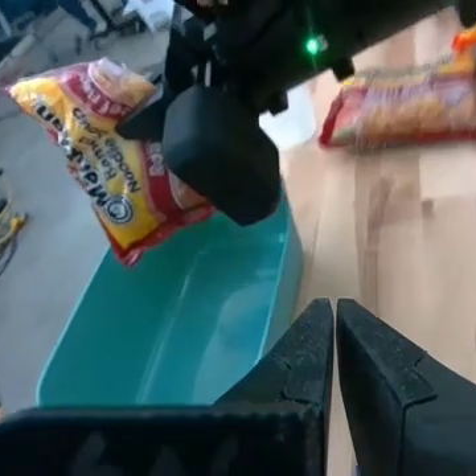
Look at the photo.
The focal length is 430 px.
- Relative to the TCP, is the teal bin seen at <179, 329> off to the right? Reply YES or NO.
= NO
- How far ahead along the tool axis is the teal bin seen at <179, 329> from the TCP, in centimetres? Just the number.
= 21.7
- If I want the jaws centered on the teal bin seen at <179, 329> vertically in the wrist view, how far up or down do I go, in centimetres? Just the number. Count up as positive.
= -13.8
